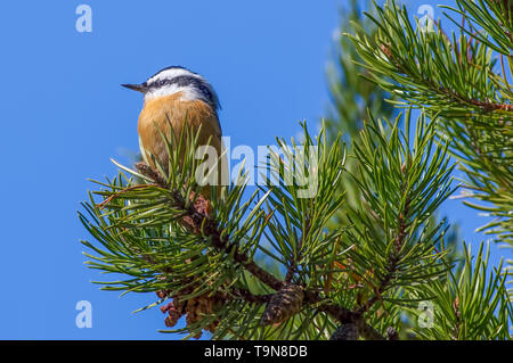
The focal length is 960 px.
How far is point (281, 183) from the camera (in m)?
0.33
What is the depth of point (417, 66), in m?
0.36
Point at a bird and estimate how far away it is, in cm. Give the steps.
Location: (174, 112)
Edge pixels: (161, 69), (208, 197)
Size in the image = sqrt((208 - 161)^2 + (197 - 69)^2) = 136 px
True size: about 7.5 cm
Distance = focal length * true size / size in the image = 960 * 7.5 / 136 = 52.9 cm
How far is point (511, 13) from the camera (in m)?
0.34
